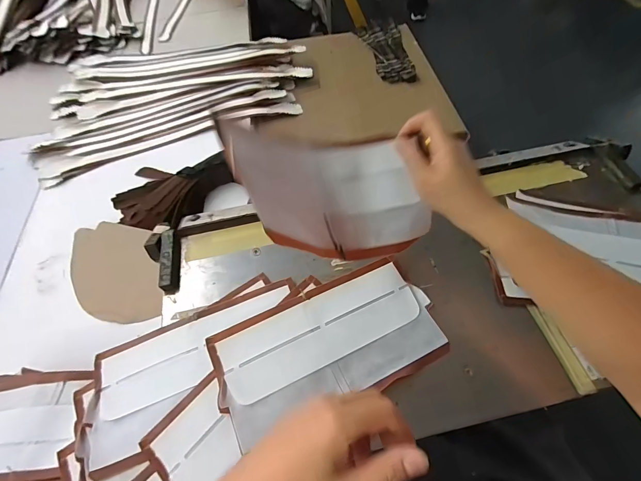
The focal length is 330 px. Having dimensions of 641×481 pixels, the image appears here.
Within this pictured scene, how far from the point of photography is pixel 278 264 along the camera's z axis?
0.41 m

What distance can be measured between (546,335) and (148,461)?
408 mm

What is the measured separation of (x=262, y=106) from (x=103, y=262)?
1.516 feet

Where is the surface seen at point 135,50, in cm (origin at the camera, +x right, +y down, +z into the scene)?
(-53.2, -54.8, 96.2)

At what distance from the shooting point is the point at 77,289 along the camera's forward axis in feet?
1.86

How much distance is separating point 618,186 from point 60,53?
131.4 centimetres

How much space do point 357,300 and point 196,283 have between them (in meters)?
0.20

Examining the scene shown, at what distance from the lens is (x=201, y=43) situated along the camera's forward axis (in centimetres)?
94.9

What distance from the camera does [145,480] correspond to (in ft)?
0.97

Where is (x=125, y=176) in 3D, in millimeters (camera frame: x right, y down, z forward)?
(-402, -131, 689)

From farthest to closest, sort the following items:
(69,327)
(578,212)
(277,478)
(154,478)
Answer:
(69,327) → (578,212) → (154,478) → (277,478)

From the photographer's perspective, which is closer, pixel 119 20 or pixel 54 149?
pixel 54 149

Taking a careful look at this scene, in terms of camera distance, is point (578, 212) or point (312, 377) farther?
point (578, 212)

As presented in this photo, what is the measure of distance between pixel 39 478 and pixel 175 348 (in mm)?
180

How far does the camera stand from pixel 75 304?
1.812 feet

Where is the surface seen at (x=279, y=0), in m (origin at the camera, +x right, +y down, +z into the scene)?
(-0.139, -0.823, 1.144)

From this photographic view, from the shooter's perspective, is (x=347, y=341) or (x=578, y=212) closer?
(x=347, y=341)

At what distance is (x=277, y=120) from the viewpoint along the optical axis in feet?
2.57

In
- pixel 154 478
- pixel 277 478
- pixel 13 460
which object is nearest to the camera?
pixel 277 478

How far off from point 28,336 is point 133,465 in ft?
1.17

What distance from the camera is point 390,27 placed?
959 millimetres

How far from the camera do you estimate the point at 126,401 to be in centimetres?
33.9

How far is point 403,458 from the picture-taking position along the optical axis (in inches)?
8.10
